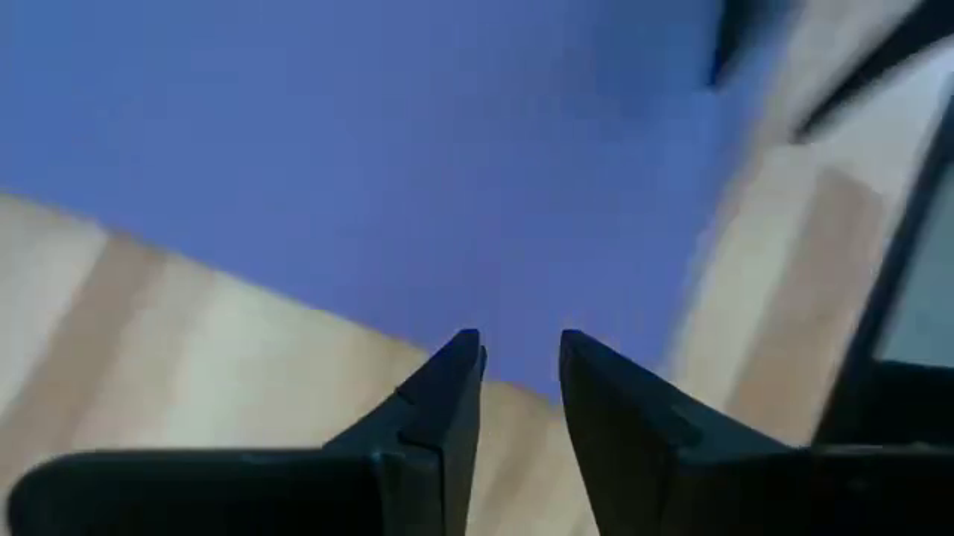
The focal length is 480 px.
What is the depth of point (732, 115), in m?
0.226
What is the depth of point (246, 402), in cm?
18.8
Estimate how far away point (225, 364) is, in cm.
18.6
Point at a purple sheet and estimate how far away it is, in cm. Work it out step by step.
Position in the image: (441, 163)
Endpoints: (39, 199), (717, 199)
Size in the image = 717 - 39 = 678 px
True size ≈ 27.6 cm
Distance = focal length * true size / size in the image = 480 * 27.6 / 678 = 19.5 cm
